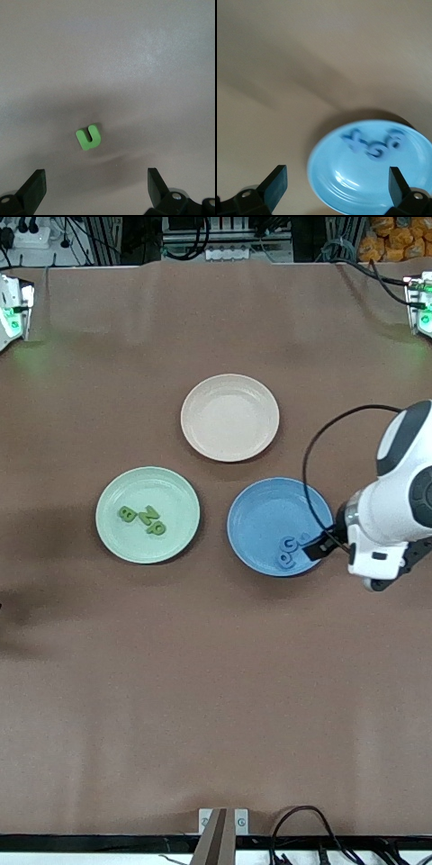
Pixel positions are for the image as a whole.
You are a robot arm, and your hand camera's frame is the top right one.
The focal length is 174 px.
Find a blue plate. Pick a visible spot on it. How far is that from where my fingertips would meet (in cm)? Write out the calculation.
Where the fingertips would meet: pixel (338, 175), depth ≈ 16.4 cm
Blue plate: pixel (352, 179), depth ≈ 29.4 cm
Forward = object depth - fingertip depth = 29.4 - 16.4 = 13.0 cm
Right of the fingertips ≈ 1.6 cm
Down from the fingertips ≈ 5.8 cm
Distance = √(forward² + right² + down²) = √(13.0² + 1.6² + 5.8²) = 14.3 cm
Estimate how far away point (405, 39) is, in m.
0.204
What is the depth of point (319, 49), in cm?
21.2
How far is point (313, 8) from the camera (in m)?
0.194
